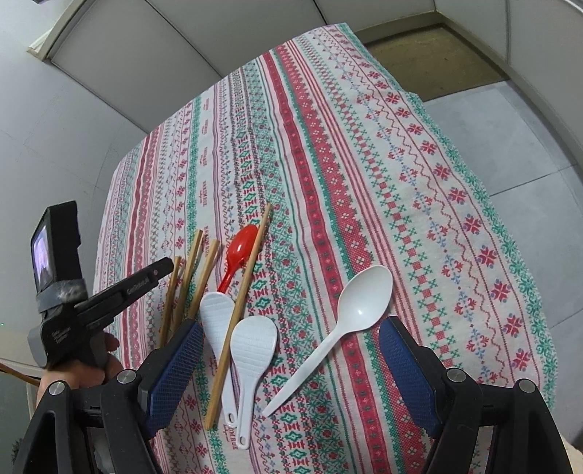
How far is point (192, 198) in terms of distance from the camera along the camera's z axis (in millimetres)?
339

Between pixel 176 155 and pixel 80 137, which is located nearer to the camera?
pixel 176 155

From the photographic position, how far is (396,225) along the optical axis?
20.4 centimetres

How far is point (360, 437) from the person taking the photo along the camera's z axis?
6.41 inches

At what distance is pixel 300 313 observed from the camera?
0.716 ft

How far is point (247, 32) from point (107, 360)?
87.7 centimetres

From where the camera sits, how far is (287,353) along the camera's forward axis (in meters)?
0.212

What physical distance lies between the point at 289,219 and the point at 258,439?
0.207 m

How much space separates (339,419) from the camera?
175 millimetres

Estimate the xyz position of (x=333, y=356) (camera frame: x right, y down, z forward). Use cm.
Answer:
(3.0, 8.4, 19.5)

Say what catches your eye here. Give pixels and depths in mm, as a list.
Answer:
- white spoon (350, 317): 191 mm

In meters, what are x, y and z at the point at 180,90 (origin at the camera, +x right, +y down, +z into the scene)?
(-0.397, -0.541, 0.780)

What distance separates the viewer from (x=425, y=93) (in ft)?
1.914

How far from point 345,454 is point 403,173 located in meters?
0.236

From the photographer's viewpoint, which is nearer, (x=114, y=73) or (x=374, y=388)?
(x=374, y=388)

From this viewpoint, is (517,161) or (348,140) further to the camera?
(517,161)

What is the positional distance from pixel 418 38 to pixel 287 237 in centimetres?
91.5

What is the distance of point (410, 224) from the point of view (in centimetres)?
19.9
